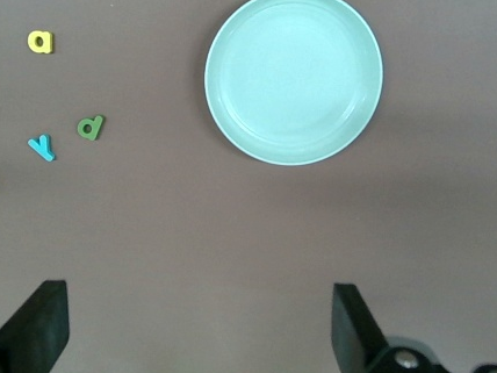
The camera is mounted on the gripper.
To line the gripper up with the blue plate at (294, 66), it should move 8 centimetres right and 9 centimetres up.
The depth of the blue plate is 52 centimetres.
